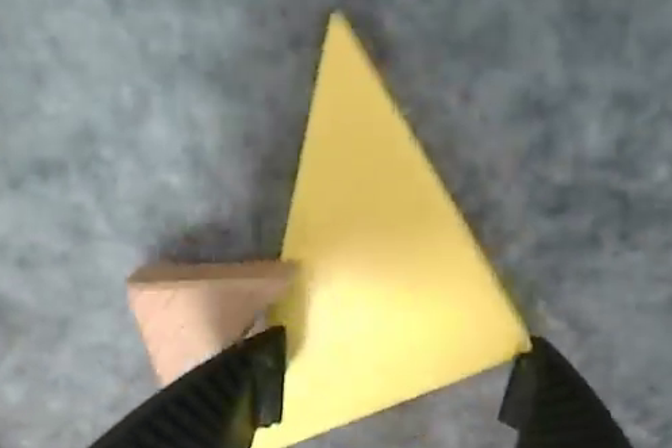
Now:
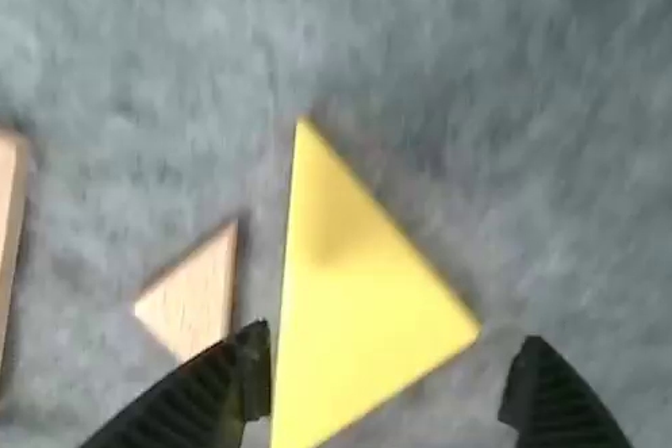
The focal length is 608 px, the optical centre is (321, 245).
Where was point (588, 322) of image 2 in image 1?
[667, 200]
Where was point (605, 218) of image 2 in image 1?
[654, 41]
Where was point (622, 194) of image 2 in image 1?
out of view
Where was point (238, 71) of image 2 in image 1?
[47, 6]
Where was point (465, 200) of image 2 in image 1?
[432, 84]
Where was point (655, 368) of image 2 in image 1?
out of view
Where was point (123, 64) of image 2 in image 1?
out of view
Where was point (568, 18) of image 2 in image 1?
out of view
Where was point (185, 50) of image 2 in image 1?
out of view
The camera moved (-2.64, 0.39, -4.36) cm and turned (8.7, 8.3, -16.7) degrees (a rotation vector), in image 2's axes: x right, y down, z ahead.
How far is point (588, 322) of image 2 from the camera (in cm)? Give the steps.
Match in image 1: (667, 200)
Lens distortion: small
Corrected for the turn = (667, 200) rotated by (-8.7, -8.3, 16.7) degrees = (548, 375)
Disparity in y = 375 − 322 = 53 px
Pixels from centre = 375 − 245 = 130 px
Depth = (focal length × move down − pixels from centre × move ahead) / disparity = (608 × 0.39 − 130 × (-4.36)) / 53 = (237.12 − (-566.8)) / 53 = 803.92 / 53 = 15.2 cm
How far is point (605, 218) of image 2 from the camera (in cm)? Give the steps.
Match in image 1: (654, 41)
Lens distortion: small
Corrected for the turn = (654, 41) rotated by (-8.7, -8.3, 16.7) degrees = (568, 230)
Disparity in x = 568 − 605 = -37 px
Pixels from centre = 568 − 321 = 247 px
Depth = (focal length × move right − pixels from centre × move ahead) / disparity = (608 × (-2.64) − 247 × (-4.36)) / (-37) = (-1605.12 − (-1076.92)) / (-37) = -528.2 / (-37) = 14.3 cm
